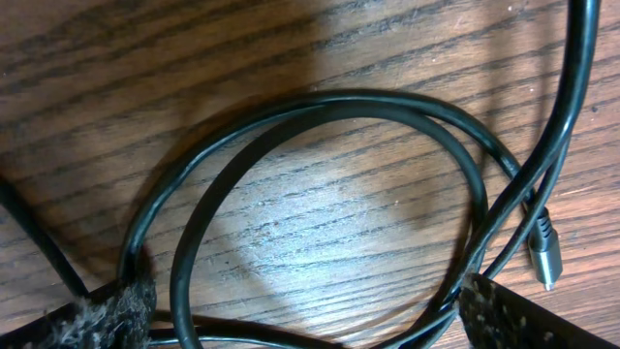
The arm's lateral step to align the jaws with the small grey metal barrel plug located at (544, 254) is 87 mm right.
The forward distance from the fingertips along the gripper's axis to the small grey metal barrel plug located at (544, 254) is 20 mm.
